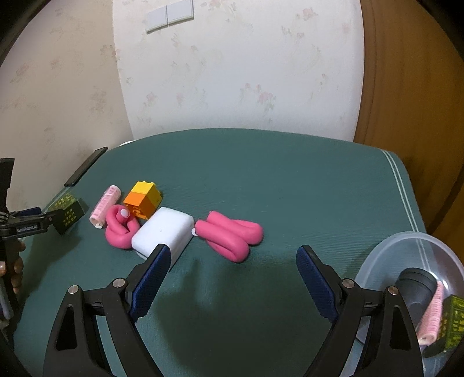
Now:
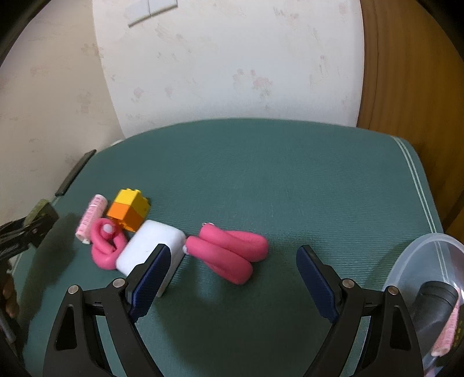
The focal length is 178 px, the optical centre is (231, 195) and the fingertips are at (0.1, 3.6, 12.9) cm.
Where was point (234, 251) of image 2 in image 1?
[235, 233]
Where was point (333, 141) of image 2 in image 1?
[326, 152]
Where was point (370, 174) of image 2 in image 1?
[358, 181]
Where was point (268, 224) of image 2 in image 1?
[264, 217]
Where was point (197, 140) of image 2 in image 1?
[205, 145]
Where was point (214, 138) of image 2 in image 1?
[220, 144]
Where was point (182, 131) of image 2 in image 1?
[192, 136]
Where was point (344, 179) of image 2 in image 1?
[334, 184]
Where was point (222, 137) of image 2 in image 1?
[228, 144]
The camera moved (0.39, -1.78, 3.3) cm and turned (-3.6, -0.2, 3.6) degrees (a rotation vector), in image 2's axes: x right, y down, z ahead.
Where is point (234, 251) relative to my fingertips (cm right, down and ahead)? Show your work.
Same point in image 1: (235, 233)
Lens distortion: small
With the camera's turn undone = (235, 233) rotated by (3.6, 0.2, -3.6) degrees = (238, 221)
Disparity in y = 221 - 251 = -30 px
Pixels from centre = 221 - 195 = 26 px
Depth = (focal length × move down - pixels from centre × move ahead) / disparity = (178 × (-1.78) - 26 × 3.3) / (-30) = (-316.84 - 85.8) / (-30) = -402.64 / (-30) = 13.4 cm
Right of the camera = (x - centre x) × depth / focal length = (234 - 231) × 13.4 / 178 = 0.2 cm
Down from the camera = (y - centre y) × depth / focal length = (251 - 195) × 13.4 / 178 = 4.2 cm
Offset = (right, down, depth) - fingertips = (0.2, 4.2, 13.4) - (0.1, 3.6, 12.9) = (0.1, 0.6, 0.5) cm
If I closed now, would that point be between the fingertips? yes
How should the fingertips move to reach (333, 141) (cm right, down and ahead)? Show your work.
Same point in image 1: (326, 152)
Lens distortion: too large to triangulate
Estimated depth ≈ 20.9 cm
Right of the camera ≈ 14.1 cm
Down from the camera ≈ -7.5 cm
Offset = (right, down, depth) - fingertips = (14.1, -7.5, 20.9) - (0.1, 3.6, 12.9) = (14.0, -11.1, 8.0) cm
If I closed now, would that point be between the fingertips? no
